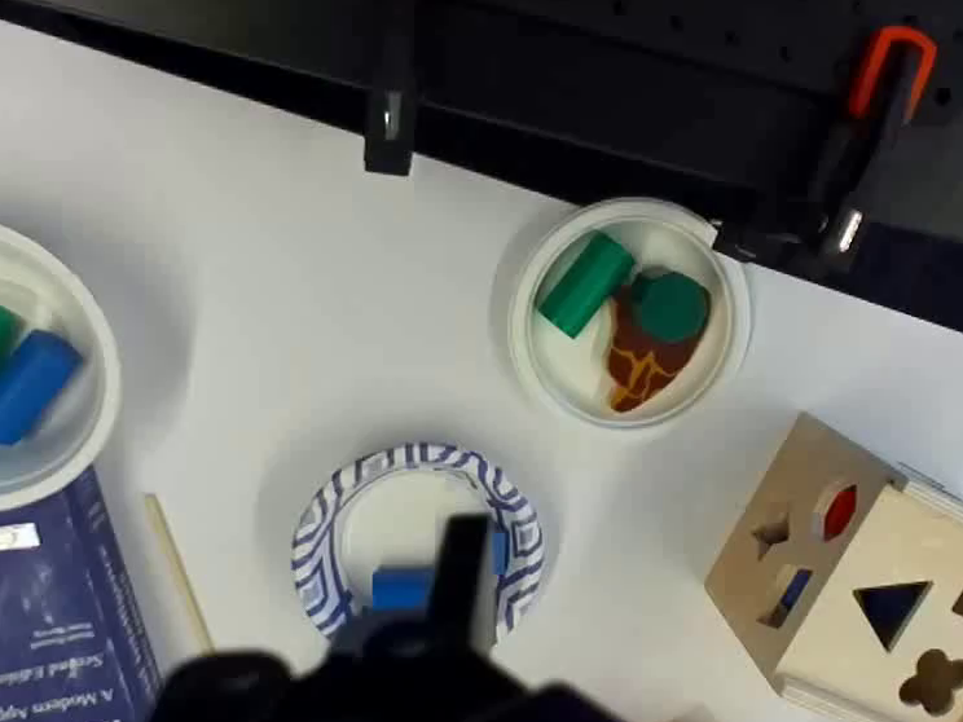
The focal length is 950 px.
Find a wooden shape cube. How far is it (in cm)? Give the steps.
Position in the image: (882, 607)
Edges: (827, 713), (945, 490)
Apparent span = √((945 - 827)² + (713 - 490)²) = 252 px
Actual span ≈ 14.3 cm
Depth = focal length · actual span / apparent span = 950 · 14.3 / 252 = 53.9 cm
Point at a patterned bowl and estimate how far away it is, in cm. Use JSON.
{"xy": [312, 544], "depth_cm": 57.7}
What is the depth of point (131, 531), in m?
0.584
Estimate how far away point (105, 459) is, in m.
0.570
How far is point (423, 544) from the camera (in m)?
0.618
